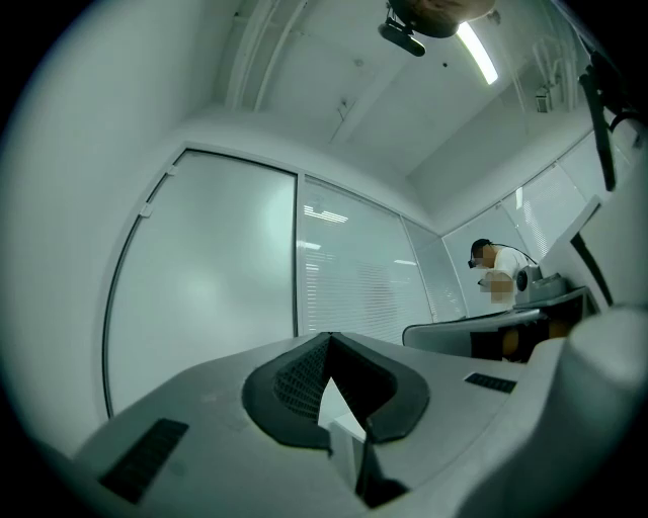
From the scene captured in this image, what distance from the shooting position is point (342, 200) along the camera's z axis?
1.30m

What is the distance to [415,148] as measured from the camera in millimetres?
2208

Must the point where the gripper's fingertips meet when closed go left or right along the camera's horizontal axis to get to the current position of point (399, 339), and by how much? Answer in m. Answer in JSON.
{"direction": "right", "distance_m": 0.524}

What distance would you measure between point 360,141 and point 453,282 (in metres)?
2.65

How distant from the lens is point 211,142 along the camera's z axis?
84.3cm

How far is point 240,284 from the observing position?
0.65 m

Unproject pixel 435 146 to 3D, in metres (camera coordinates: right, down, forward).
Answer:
(2.076, -2.137, 2.143)

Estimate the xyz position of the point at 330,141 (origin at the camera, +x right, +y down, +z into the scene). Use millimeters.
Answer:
(54, -1528, 1704)

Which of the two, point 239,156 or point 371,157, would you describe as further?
point 371,157

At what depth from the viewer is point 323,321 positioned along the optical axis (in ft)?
2.53

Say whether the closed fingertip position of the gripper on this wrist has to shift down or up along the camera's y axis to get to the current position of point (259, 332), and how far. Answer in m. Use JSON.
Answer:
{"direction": "down", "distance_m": 0.276}

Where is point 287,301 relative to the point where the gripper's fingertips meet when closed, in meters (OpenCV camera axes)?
(-0.204, 0.164, 0.622)

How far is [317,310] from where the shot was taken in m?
0.78

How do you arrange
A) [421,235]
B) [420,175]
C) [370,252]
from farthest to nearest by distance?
[420,175], [421,235], [370,252]

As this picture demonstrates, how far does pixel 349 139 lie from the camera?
2.02m

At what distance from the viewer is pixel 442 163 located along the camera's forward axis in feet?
7.28

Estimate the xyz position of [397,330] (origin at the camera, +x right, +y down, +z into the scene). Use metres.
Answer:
(0.521, 0.531, 1.007)

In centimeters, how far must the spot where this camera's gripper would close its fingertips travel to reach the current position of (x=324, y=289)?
75.4

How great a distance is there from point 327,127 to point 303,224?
1887mm

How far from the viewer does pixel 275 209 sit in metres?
0.92

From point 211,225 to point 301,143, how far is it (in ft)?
4.36

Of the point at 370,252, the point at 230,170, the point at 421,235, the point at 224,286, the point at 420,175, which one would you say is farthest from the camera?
the point at 420,175

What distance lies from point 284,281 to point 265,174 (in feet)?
2.65

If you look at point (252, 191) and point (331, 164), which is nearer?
point (252, 191)

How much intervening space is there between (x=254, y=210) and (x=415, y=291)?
148.3cm

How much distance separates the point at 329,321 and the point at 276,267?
40.1cm

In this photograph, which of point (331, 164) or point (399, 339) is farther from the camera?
point (331, 164)
